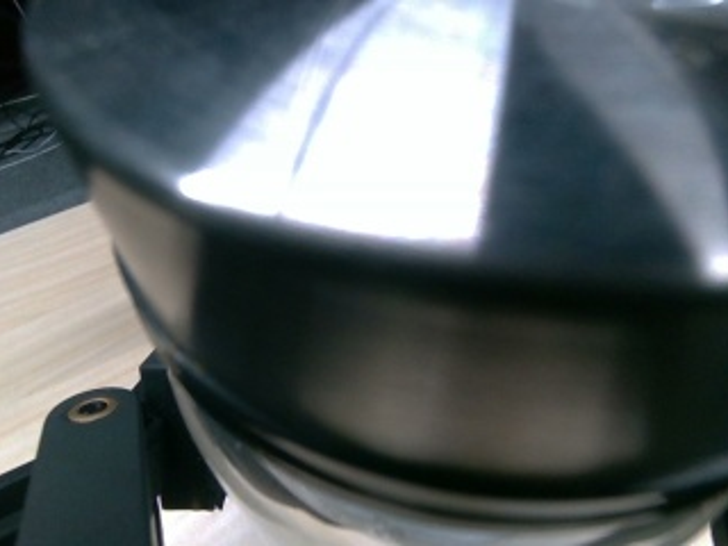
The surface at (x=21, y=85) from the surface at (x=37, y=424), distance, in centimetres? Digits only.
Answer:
236.7
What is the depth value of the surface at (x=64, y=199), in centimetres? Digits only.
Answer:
170.2
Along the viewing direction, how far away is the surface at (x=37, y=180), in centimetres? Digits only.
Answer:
180.9
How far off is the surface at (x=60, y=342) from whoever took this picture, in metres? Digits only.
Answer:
0.288
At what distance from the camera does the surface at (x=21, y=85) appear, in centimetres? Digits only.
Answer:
205.1
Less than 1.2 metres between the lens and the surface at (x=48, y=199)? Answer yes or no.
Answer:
No.
